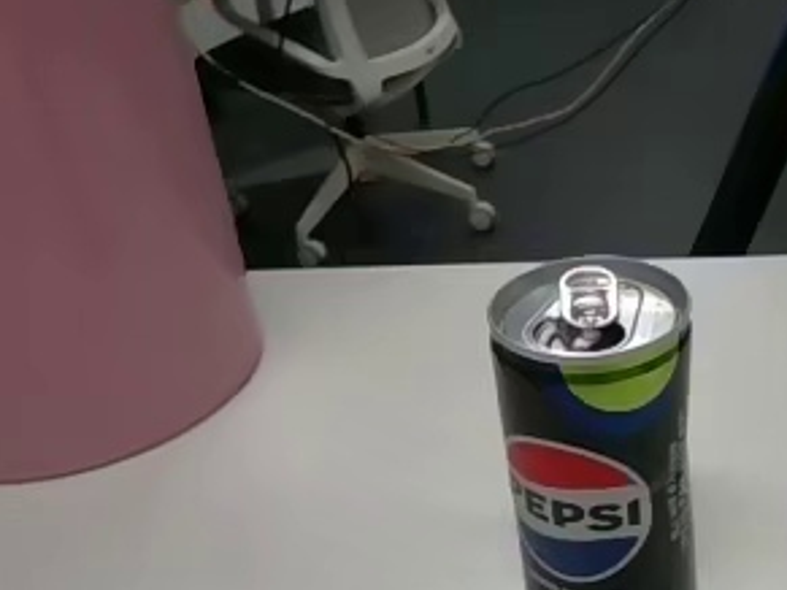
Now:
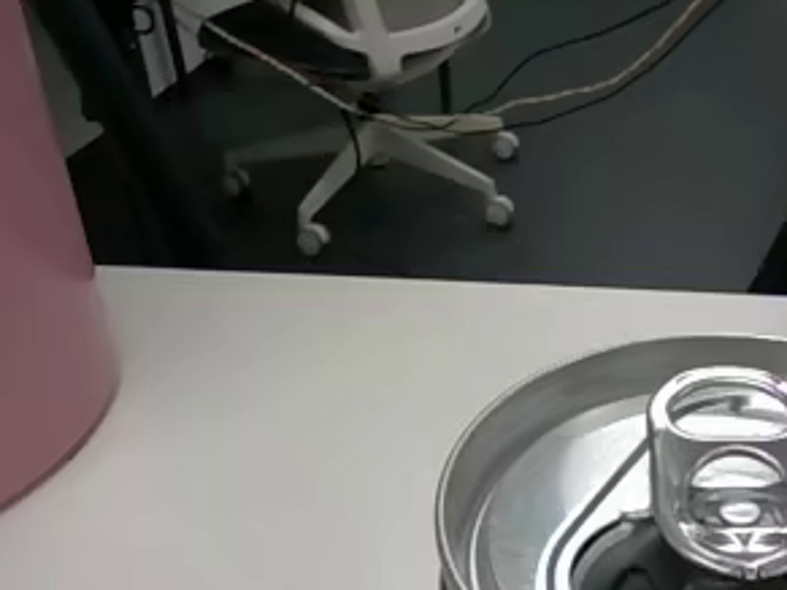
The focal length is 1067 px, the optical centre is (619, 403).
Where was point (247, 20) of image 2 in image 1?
[240, 57]
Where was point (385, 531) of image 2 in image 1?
[442, 404]
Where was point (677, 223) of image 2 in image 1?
[648, 215]
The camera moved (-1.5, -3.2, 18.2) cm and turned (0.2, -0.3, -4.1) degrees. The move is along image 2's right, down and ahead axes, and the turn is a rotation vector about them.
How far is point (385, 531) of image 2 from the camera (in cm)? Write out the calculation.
Same point in image 1: (442, 404)
Lens distortion: small
Without the rotation = (442, 404) rotated by (-0.2, 0.3, 4.1) degrees = (448, 395)
Parallax in y = 395 − 531 = -136 px
Pixels from centre = 395 − 403 = -8 px
Depth = (focal length × move down − pixels from centre × move ahead) / parallax = (1067 × (-3.2) − (-8) × 18.2) / (-136) = (-3414.4 − (-145.6)) / (-136) = -3268.8 / (-136) = 24.0 cm
